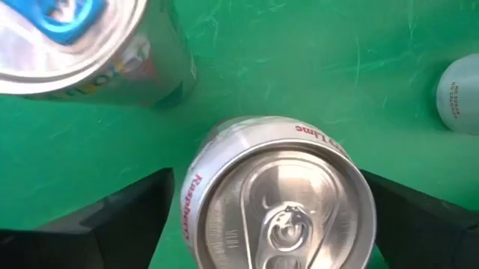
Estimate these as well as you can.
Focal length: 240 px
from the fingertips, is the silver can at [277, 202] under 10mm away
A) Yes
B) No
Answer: B
